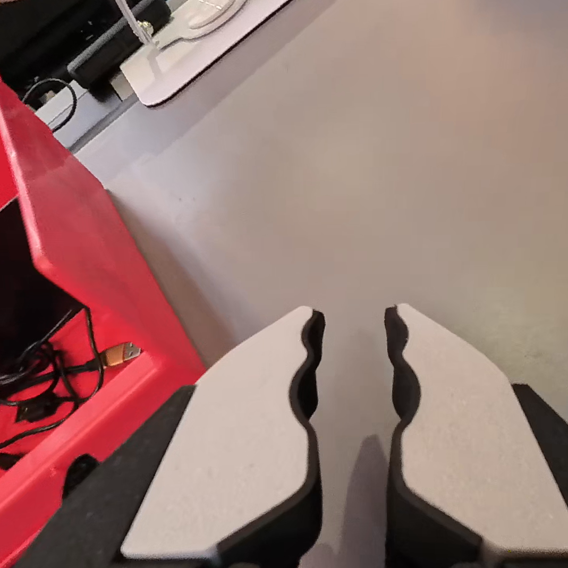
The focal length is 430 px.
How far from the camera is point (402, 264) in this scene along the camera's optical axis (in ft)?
0.69

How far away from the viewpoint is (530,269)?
17.2 cm

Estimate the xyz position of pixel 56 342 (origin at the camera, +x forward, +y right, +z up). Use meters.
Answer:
(0.315, -0.147, -0.043)

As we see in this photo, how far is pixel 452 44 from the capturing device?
285 mm

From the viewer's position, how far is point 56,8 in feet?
5.21

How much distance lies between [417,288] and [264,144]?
18.2 centimetres

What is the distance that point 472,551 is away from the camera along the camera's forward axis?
2.14 inches

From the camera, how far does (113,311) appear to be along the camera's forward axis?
17.1 cm

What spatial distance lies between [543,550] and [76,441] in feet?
0.58

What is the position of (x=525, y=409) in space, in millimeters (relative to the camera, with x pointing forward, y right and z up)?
(76, 49, -25)

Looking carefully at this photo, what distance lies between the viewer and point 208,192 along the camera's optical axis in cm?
33.4

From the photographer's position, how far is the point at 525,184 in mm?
197

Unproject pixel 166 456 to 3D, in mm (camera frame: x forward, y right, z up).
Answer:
(78, -21, -32)

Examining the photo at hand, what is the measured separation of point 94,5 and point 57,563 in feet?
6.12

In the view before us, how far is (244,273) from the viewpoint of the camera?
26.6cm
